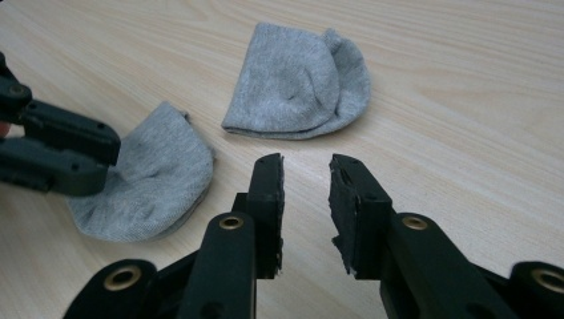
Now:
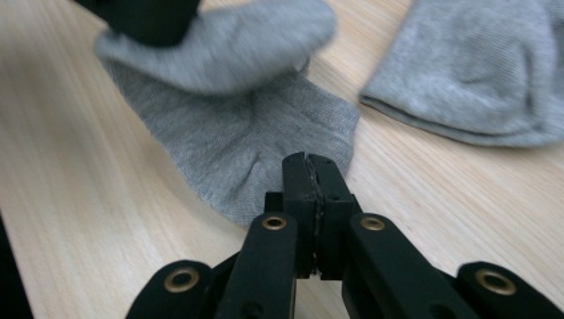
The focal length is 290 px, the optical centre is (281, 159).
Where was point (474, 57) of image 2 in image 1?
[286, 82]
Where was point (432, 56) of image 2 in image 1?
[265, 87]
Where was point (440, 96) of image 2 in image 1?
[271, 113]
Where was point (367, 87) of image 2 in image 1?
[224, 121]
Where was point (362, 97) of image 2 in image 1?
[225, 128]
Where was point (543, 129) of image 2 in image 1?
[339, 117]
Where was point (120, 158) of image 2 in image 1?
[61, 217]
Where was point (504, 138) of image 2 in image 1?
[317, 129]
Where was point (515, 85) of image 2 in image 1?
[307, 95]
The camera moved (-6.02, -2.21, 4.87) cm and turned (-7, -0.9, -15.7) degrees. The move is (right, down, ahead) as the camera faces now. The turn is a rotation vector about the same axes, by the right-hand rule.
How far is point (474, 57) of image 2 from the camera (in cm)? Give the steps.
Same point in image 1: (286, 82)
Lens distortion: small
Without the rotation = (286, 82) rotated by (7, 0.9, 15.7) degrees = (317, 48)
Disparity in x = 317 - 474 = -157 px
Pixels from centre = 317 - 281 = 36 px
Depth = (focal length * move right - pixels from centre * move ahead) / disparity = (290 * (-6.02) - 36 * 4.87) / (-157) = (-1745.8 - 175.32) / (-157) = -1921.12 / (-157) = 12.2 cm
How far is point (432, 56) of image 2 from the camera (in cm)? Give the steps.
Same point in image 1: (265, 87)
Lens distortion: small
Without the rotation = (265, 87) rotated by (7, 0.9, 15.7) degrees = (295, 47)
Disparity in x = 295 - 432 = -137 px
Pixels from centre = 295 - 281 = 14 px
Depth = (focal length * move right - pixels from centre * move ahead) / disparity = (290 * (-6.02) - 14 * 4.87) / (-137) = (-1745.8 - 68.18) / (-137) = -1813.98 / (-137) = 13.2 cm
